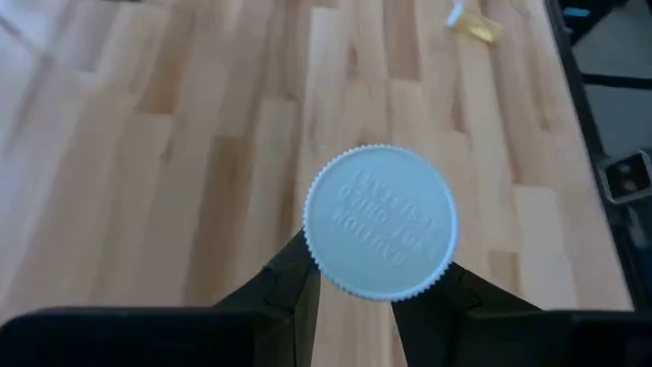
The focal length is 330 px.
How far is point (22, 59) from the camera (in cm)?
34.3
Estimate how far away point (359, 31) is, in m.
0.401
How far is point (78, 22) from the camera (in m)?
0.368
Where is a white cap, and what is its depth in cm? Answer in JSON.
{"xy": [379, 209], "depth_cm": 6.2}
